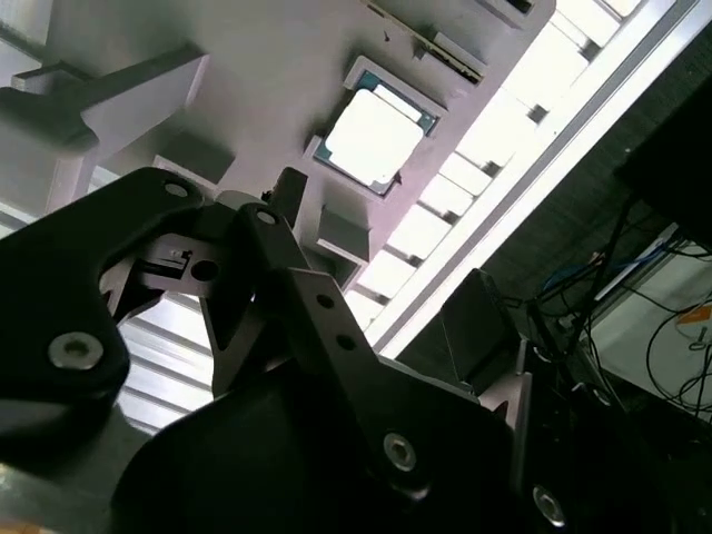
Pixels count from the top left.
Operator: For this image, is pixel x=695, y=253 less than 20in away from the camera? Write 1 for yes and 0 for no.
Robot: 0
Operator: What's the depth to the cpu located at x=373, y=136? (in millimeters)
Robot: It's 238mm away.
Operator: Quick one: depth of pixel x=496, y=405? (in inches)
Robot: That's 4.3in.
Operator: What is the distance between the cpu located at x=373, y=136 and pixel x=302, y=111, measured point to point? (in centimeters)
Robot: It's about 4.4cm.
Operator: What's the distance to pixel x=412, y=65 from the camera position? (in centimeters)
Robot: It's 23.2cm away.
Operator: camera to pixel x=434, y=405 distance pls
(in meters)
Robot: The depth is 0.085m.
